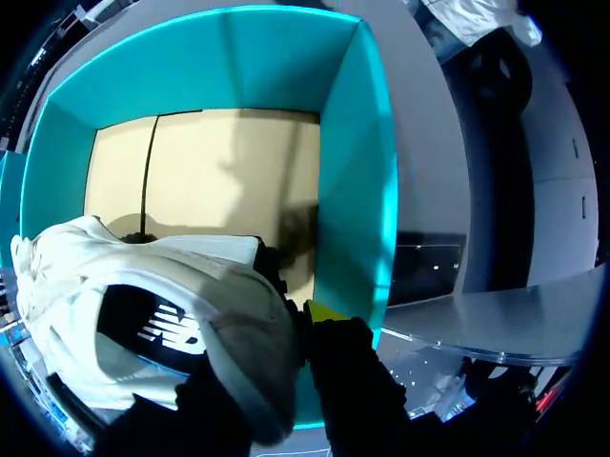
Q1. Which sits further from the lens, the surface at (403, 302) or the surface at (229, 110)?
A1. the surface at (403, 302)

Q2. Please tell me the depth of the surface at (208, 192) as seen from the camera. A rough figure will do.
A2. approximately 8 inches

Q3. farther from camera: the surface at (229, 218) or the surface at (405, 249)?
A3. the surface at (405, 249)

